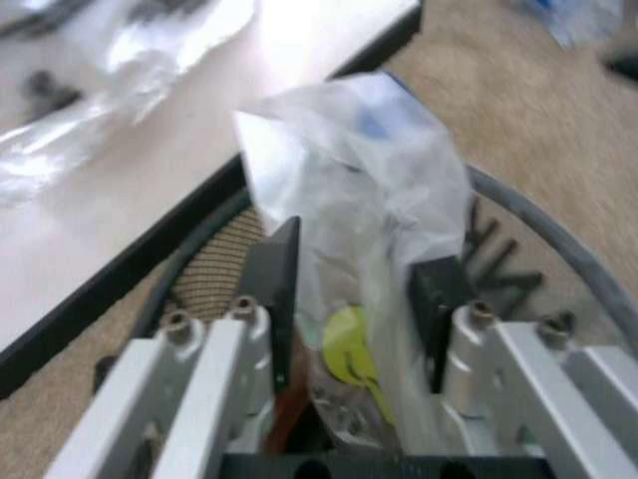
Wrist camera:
Query: Which of the two, the spot at 529,153 or the spot at 530,30, is further from the camera?
Result: The spot at 530,30.
Query: Given the spot at 452,122 and the spot at 16,109, return the one farther from the camera.
Result: The spot at 452,122.
Query: the depth at the spot at 58,386, in cm?
Result: 41.4 cm.
Query: What's the distance to the spot at 26,47 from the camera position, in cm?
Result: 24.0 cm.
Query: What's the range from the camera to the spot at 116,256, in cm?
Result: 43.6 cm.
Query: The spot at 529,153 is how far from the spot at 16,109, in cm?
Result: 62.4 cm.
Query: Based on this photo, what's the distance between the spot at 58,386 and the spot at 116,256, in cm?
Result: 14.0 cm.
